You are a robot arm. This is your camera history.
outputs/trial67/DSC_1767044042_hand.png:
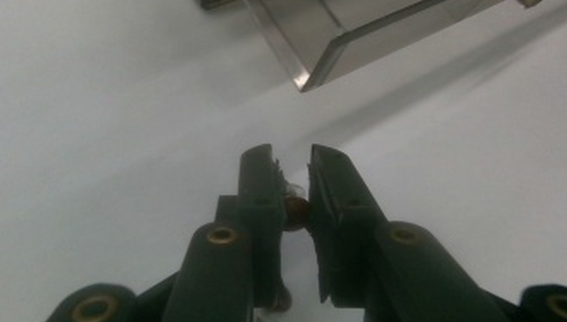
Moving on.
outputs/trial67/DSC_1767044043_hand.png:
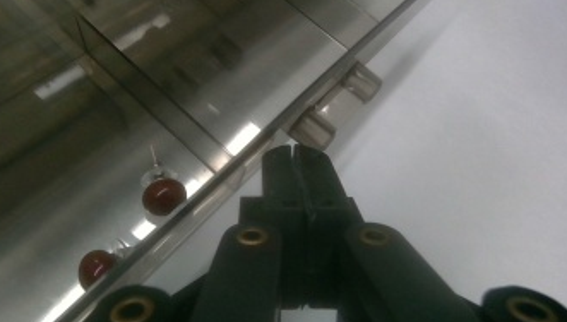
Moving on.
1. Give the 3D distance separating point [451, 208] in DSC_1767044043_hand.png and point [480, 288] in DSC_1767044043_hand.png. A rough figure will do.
0.03 metres
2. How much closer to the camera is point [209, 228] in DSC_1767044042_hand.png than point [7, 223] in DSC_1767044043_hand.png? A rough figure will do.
0.05 metres
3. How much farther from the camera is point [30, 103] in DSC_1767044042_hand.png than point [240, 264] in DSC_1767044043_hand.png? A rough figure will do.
0.08 metres
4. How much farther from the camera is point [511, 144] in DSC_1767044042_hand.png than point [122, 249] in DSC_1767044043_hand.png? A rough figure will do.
0.07 metres
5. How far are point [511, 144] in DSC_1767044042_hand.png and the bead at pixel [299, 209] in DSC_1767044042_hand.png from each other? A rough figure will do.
0.14 metres
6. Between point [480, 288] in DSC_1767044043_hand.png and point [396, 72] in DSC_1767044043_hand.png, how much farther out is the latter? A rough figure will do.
0.04 metres
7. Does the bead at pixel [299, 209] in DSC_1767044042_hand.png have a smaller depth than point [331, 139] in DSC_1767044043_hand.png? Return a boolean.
True
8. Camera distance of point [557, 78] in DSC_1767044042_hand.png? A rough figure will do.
0.20 metres
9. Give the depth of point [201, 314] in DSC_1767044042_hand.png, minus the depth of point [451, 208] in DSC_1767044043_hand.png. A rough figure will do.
-0.12 metres
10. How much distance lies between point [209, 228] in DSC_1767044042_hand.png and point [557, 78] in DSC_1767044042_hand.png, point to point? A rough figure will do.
0.21 metres
